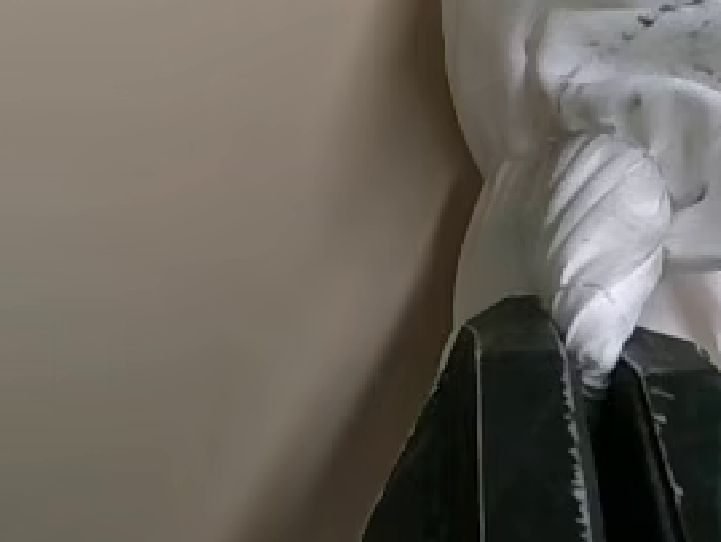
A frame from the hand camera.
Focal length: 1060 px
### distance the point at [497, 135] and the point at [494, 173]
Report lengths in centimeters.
about 0.4 cm

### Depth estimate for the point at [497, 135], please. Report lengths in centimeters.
about 10.7 cm

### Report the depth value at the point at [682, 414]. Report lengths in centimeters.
about 7.1 cm

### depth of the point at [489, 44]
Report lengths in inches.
about 4.2 in

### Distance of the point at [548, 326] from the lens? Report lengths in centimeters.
about 8.4 cm

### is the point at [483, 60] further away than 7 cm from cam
yes

